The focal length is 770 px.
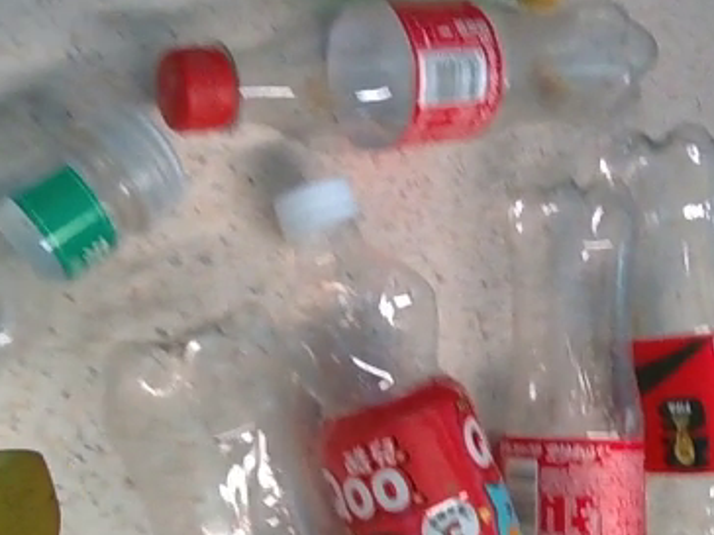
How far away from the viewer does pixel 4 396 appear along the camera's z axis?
0.253 metres

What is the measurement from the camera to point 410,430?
0.865 feet

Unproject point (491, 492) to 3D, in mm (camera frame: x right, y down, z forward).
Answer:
(48, 79, 272)

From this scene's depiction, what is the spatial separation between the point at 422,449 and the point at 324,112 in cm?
12.6

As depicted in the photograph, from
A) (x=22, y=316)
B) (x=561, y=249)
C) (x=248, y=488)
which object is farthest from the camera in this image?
(x=561, y=249)

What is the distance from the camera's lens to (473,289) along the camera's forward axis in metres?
0.359

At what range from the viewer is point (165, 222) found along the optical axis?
286mm

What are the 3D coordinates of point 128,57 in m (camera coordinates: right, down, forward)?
(-0.085, -0.078, 0.285)

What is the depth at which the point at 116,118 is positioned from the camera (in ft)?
0.782

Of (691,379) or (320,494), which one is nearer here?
(320,494)

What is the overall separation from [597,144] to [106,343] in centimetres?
27.7

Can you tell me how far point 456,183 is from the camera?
0.360 meters

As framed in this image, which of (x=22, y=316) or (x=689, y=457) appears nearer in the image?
(x=22, y=316)

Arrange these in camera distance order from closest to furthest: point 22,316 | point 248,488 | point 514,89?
point 22,316 → point 248,488 → point 514,89

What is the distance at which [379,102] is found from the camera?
0.282 meters

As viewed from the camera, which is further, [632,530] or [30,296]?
[632,530]

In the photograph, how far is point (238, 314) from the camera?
29.7 cm

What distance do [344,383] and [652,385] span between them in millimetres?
160

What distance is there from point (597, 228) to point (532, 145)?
7.7 centimetres

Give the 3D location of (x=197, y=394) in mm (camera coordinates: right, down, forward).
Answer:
(-57, 46, 285)

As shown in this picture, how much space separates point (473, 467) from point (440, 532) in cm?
2.4

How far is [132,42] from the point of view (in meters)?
0.286

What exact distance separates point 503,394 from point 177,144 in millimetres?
187
